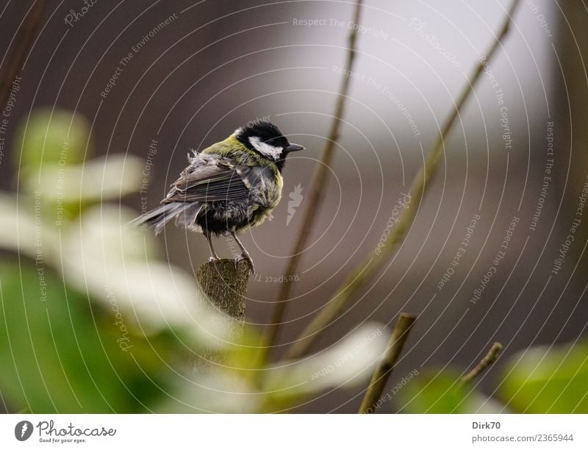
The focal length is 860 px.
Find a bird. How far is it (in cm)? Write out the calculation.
Pixel: (228, 186)
Edge pixels: (156, 234), (287, 139)
Size in the image = sqrt((287 - 156)**2 + (234 - 139)**2) = 162 px
Real size ~ 10.0 cm
Depth = focal length * real size / size in the image = 860 * 10.0 / 162 = 53.1 cm
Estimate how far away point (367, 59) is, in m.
0.554
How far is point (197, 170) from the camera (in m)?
0.515
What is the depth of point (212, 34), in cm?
53.9
